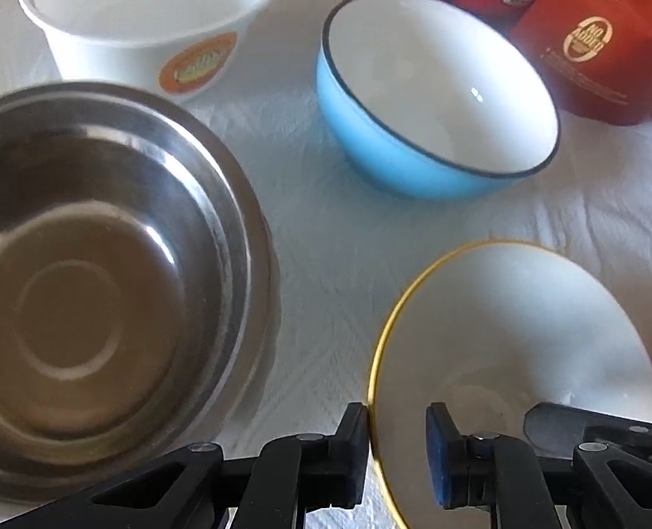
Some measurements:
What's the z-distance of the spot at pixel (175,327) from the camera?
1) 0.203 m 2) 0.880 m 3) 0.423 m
1
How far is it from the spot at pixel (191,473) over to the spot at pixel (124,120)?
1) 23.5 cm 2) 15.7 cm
2
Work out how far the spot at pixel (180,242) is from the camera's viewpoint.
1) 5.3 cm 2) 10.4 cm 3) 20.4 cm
3
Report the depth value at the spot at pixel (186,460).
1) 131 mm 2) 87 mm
2
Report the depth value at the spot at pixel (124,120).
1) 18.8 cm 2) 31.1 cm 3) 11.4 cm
1
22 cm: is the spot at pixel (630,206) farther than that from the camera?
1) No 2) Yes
2
